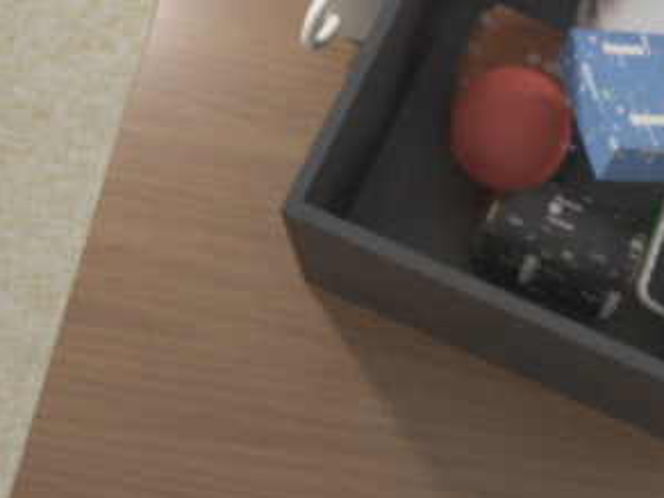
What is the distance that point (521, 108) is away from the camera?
732 mm

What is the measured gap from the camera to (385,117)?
2.688 feet

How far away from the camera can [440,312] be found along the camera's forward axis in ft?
2.41

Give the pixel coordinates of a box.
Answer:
[635,105]

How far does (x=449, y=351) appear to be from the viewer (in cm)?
84.9

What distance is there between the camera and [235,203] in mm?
875

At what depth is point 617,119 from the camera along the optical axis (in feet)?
2.15
